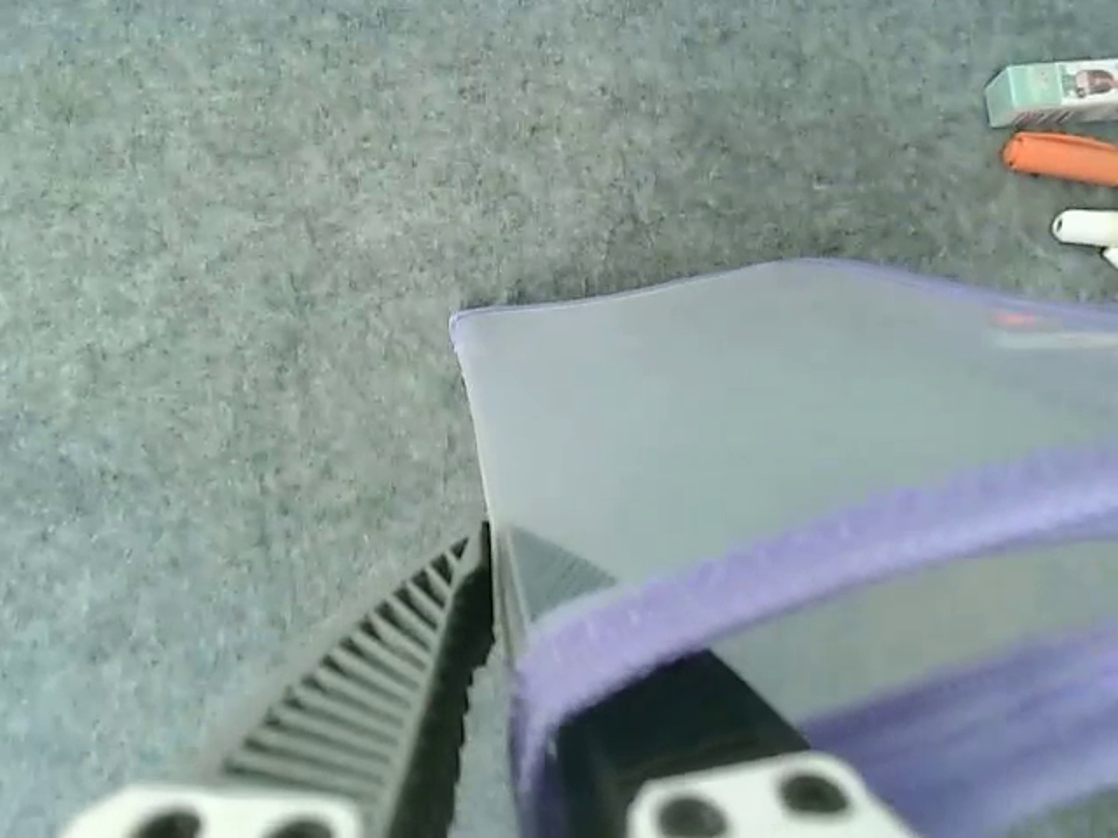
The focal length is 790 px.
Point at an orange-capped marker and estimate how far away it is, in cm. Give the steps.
Position in the image: (1057, 156)
Edge pixels: (1058, 176), (1065, 135)
Size in the image = sqrt((1065 - 1058)^2 + (176 - 135)^2) = 42 px
Actual size ≈ 1.5 cm
Distance = focal length * actual size / size in the image = 790 * 1.5 / 42 = 28.2 cm
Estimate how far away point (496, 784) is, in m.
0.27
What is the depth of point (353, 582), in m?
0.28
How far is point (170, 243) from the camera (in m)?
0.29
